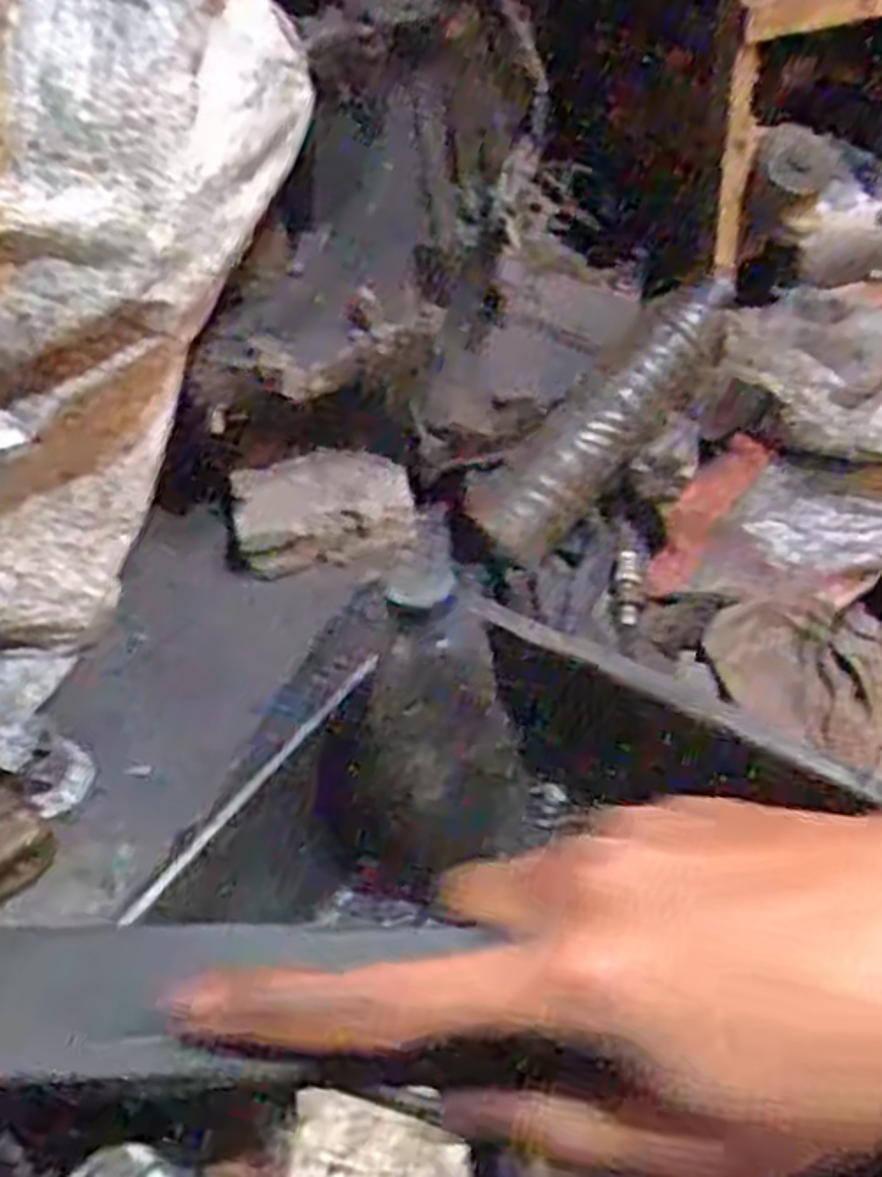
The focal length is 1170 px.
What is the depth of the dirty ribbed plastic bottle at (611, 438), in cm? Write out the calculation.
Endpoints: (733, 288), (482, 538)
Physical size ≈ 32.7 cm
Size in the image = √((733 − 482)² + (538 − 288)²) = 354 px
Distance from the camera = focal length × physical size / size in the image = 1170 × 32.7 / 354 = 108.1 cm
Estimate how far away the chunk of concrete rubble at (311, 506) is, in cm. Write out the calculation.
Endpoints: (228, 519), (415, 505)
Physical size ≈ 18.3 cm
Size in the image = √((415 − 228)² + (519 − 505)²) = 188 px
Distance from the camera = focal length × physical size / size in the image = 1170 × 18.3 / 188 = 113.9 cm
